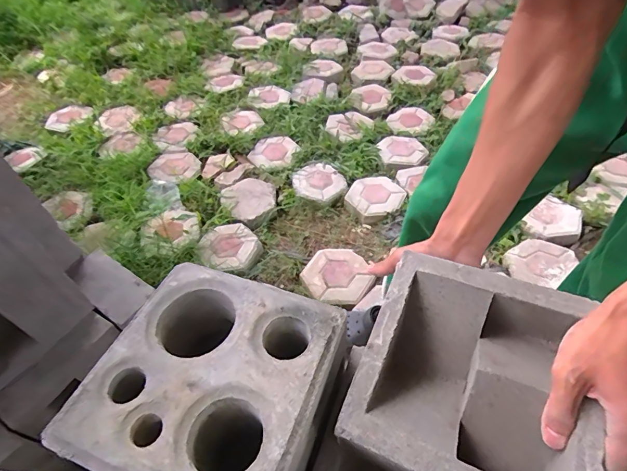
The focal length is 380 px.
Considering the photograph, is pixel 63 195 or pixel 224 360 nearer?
pixel 224 360

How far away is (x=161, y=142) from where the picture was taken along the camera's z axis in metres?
1.54

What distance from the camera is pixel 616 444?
0.927ft

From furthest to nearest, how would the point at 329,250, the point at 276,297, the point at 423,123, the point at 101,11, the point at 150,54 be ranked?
the point at 101,11 → the point at 150,54 → the point at 423,123 → the point at 329,250 → the point at 276,297

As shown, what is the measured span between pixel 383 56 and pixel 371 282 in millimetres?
1420

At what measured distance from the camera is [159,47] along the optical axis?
1939 mm

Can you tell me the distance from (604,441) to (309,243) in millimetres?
1042

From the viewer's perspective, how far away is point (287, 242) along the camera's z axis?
1.29 meters

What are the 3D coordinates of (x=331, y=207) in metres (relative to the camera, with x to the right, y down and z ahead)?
(0.063, -0.099, 1.354)

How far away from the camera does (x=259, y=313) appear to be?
0.38 m

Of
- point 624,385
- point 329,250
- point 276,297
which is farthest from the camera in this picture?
point 329,250

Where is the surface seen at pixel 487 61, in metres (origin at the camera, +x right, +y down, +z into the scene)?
(0.878, -0.876, 1.917)

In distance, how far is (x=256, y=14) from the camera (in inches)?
92.96

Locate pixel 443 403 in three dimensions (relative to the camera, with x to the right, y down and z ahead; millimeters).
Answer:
(122, 158, 361)

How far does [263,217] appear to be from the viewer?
1.33m

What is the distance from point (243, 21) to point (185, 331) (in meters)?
2.36

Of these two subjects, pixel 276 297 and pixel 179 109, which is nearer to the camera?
pixel 276 297

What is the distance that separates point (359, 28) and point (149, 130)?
53.69 inches

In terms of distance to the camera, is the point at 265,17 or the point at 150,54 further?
the point at 265,17

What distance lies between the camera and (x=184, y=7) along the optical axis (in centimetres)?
239.3

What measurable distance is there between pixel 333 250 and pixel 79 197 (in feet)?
2.81

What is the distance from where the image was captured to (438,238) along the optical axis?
0.43 meters

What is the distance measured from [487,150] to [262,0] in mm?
2502
